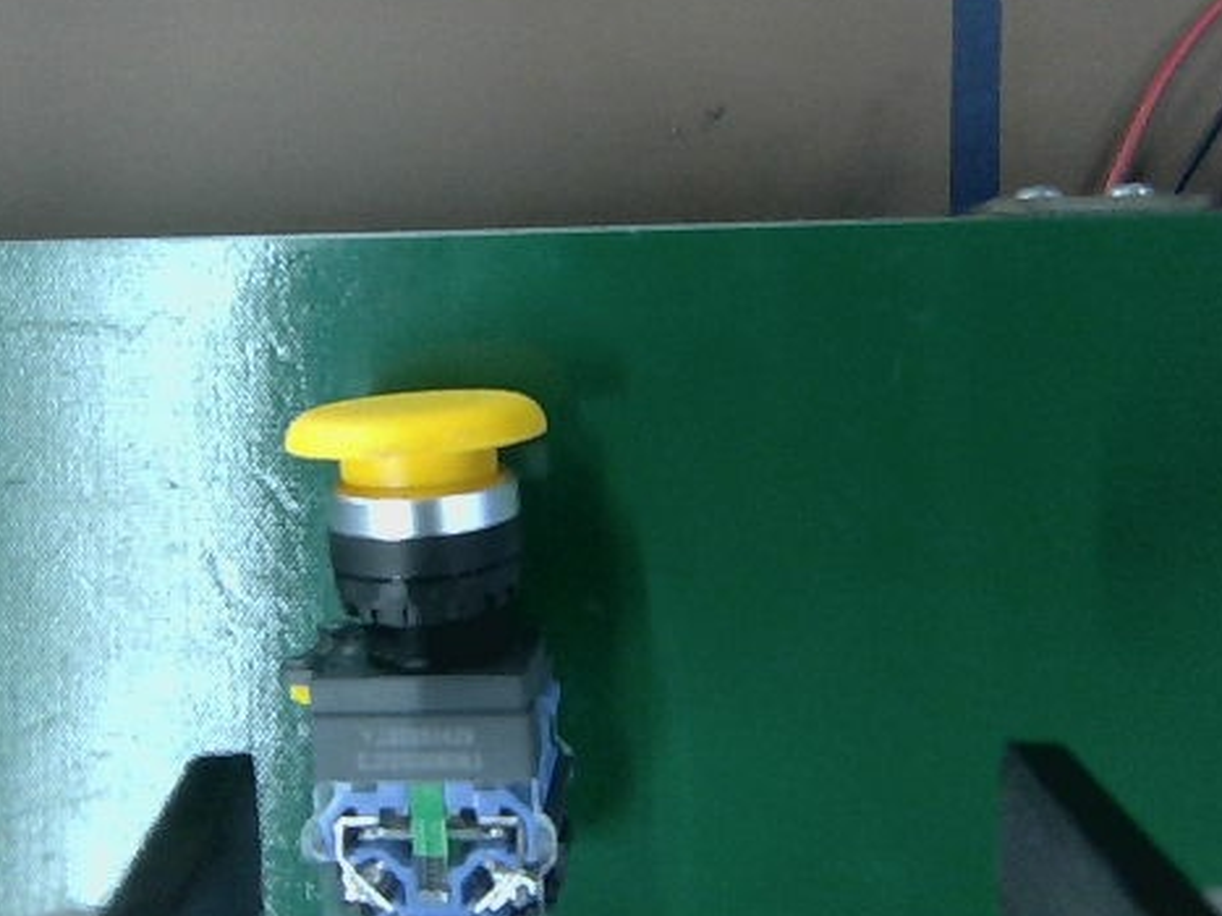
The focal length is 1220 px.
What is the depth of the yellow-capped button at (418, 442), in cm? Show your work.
Physical size ≈ 3.8 cm
Edges: (292, 451), (537, 435)
Size in pixels = sqrt((537 - 292)^2 + (451 - 435)^2) = 246 px
Depth = focal length * physical size / size in pixels = 1220 * 3.8 / 246 = 18.8 cm
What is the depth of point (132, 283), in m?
0.21
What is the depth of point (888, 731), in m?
0.20
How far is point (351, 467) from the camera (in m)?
0.18
